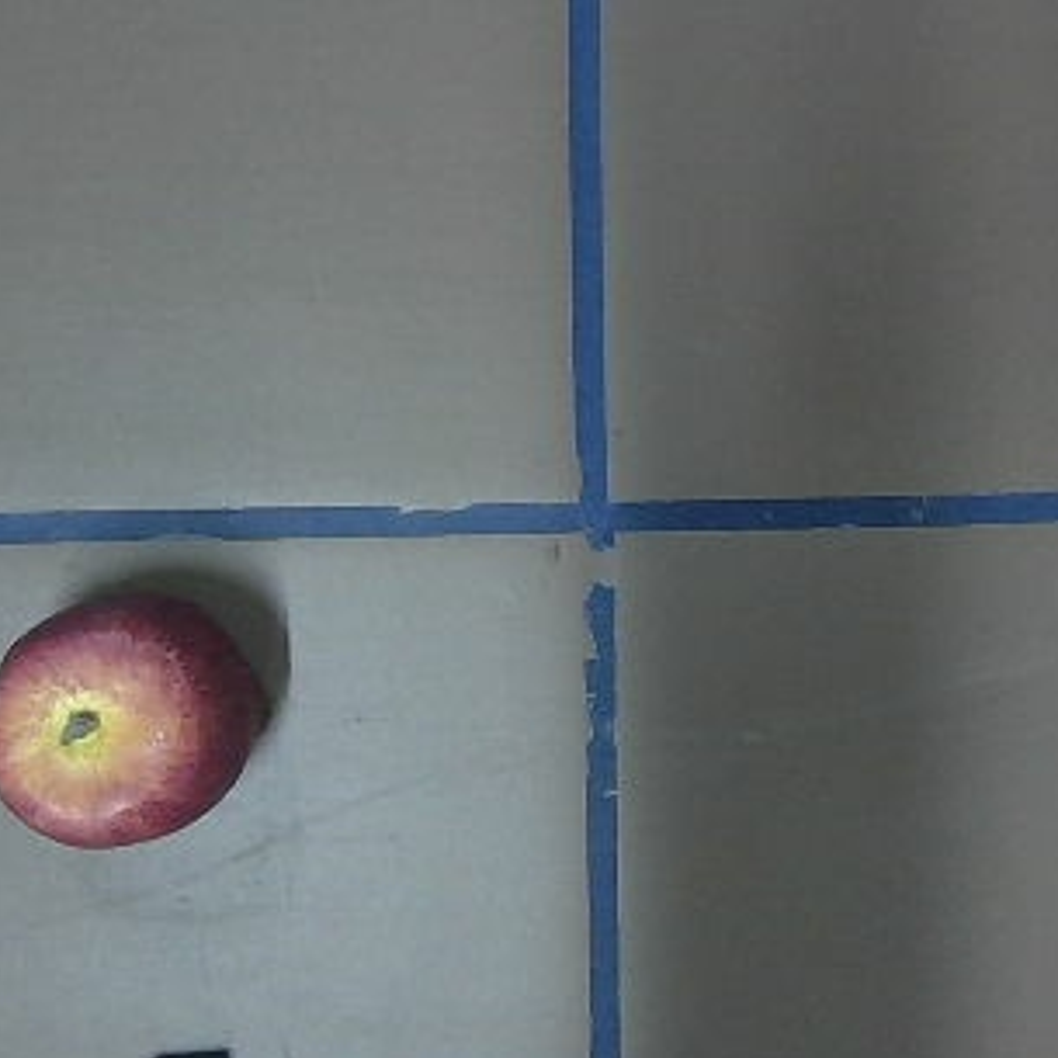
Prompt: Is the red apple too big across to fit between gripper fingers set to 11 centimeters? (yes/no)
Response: no

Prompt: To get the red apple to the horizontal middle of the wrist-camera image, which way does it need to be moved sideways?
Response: right

